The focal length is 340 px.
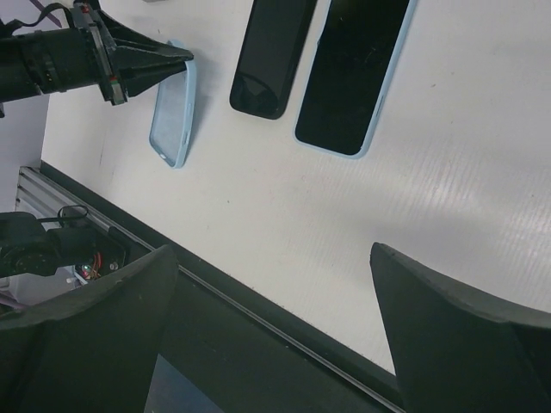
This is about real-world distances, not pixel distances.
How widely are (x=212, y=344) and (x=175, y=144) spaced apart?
26.9 centimetres

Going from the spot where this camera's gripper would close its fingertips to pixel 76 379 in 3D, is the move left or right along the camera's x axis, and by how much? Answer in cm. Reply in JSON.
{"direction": "left", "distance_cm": 4.4}

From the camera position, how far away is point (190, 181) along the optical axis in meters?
0.447

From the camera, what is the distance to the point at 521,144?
255 mm

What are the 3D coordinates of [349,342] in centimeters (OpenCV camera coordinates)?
(7.3, 13.1, 33.4)

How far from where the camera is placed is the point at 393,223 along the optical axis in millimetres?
308

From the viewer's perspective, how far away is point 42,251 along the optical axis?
466 mm

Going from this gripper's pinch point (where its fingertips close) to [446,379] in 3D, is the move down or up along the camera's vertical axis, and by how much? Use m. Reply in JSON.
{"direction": "down", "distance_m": 0.025}

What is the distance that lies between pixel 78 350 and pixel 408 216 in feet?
0.917

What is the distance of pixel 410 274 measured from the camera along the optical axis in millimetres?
106

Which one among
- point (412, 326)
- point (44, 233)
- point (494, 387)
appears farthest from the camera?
point (44, 233)

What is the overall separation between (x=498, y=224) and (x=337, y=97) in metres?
0.179

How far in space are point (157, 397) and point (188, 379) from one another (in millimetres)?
82

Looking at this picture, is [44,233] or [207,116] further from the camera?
[44,233]

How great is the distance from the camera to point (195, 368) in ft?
1.462

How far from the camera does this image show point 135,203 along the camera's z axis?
1.679 feet

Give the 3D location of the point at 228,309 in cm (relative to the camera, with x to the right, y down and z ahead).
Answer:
(-5.9, 12.2, 41.6)

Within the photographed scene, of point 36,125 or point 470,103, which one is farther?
point 36,125

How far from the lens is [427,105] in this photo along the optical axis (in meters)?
0.289

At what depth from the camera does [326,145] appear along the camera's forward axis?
331mm

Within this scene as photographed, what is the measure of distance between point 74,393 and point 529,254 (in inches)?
11.77

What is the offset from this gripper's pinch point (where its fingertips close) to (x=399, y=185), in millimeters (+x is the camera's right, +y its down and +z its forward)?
(113, -41, 154)

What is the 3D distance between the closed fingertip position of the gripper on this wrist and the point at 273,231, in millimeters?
230

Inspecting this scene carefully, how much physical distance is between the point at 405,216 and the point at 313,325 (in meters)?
0.150

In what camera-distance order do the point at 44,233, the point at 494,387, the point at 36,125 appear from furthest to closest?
the point at 36,125
the point at 44,233
the point at 494,387

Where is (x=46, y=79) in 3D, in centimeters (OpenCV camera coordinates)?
(-22.9, -13.1, 33.1)

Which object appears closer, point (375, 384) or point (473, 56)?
point (473, 56)
